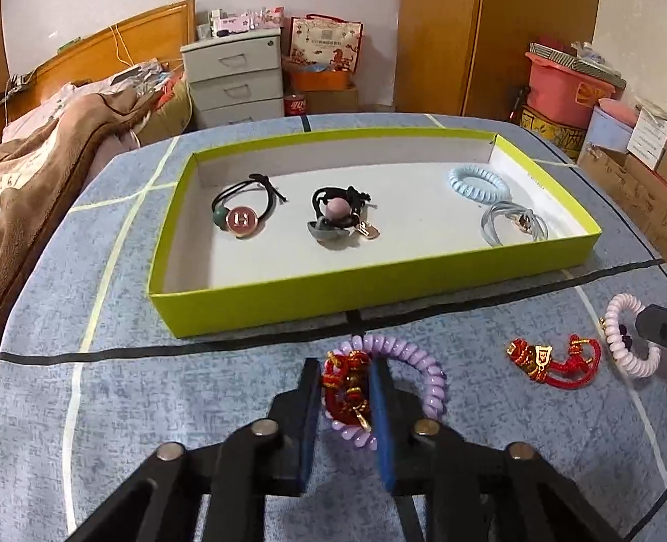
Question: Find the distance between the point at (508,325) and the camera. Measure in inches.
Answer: roughly 5.7 inches

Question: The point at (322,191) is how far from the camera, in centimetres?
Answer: roughly 20.4 centimetres

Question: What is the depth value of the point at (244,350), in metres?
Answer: roughly 0.138 metres

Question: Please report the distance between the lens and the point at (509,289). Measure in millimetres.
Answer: roughly 162 millimetres

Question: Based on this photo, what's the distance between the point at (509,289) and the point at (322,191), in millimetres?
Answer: roughly 133 millimetres

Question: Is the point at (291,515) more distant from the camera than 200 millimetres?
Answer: no

